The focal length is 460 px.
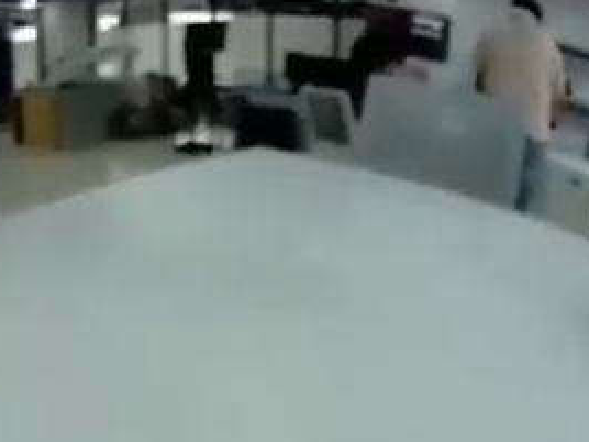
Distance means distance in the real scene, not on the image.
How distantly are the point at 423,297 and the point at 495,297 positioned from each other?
11.7cm

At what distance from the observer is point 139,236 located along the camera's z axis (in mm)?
630

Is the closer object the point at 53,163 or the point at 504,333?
the point at 504,333

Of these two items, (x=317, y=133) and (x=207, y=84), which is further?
(x=207, y=84)

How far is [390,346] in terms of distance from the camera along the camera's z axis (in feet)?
1.426

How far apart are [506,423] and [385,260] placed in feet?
1.048

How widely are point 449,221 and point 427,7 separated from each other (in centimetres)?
461.0

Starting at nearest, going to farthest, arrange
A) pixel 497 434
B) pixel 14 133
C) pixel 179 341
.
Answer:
pixel 497 434 < pixel 179 341 < pixel 14 133

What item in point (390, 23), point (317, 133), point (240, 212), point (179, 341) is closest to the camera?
point (179, 341)

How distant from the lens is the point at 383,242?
0.707 m

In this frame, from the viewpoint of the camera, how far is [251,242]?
645 millimetres

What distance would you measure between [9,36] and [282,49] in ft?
11.110

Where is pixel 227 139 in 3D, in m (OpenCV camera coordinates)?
(-0.683, -0.873, 4.916)

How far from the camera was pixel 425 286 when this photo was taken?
0.575 m

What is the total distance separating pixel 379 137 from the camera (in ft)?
4.051

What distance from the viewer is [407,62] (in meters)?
3.017

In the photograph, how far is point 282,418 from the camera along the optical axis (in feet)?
1.053

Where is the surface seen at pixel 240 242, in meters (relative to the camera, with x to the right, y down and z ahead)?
(-0.074, 0.030, 0.642)

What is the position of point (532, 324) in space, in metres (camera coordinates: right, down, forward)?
(0.304, 0.109, 0.519)

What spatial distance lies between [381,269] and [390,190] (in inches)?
18.22

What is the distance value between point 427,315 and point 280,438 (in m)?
0.263

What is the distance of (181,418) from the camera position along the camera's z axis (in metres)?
0.304

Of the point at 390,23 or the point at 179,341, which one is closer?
the point at 179,341
